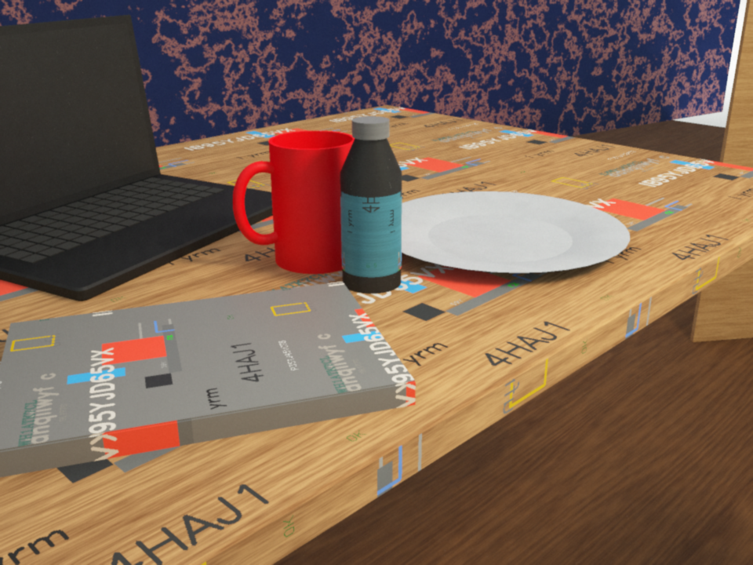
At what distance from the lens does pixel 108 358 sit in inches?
20.47

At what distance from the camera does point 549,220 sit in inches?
32.23

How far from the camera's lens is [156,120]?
10.650 ft

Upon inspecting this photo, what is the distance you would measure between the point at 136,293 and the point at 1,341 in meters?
0.12

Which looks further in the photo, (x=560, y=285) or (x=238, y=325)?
(x=560, y=285)

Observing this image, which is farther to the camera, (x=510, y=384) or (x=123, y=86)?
(x=123, y=86)

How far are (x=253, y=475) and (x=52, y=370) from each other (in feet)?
0.54

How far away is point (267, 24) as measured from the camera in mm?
3365

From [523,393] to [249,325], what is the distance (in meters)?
0.20

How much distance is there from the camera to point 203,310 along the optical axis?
589 millimetres

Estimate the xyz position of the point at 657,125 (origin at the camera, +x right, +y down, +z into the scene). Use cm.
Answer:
(170.4, -94.8, 479.2)

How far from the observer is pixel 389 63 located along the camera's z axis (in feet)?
12.28

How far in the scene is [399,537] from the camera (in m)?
1.43

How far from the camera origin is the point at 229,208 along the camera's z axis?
0.84 m

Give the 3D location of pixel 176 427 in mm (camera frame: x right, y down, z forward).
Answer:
(-114, 83, 451)

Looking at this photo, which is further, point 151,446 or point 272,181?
point 272,181

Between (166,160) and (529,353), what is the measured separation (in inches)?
27.32
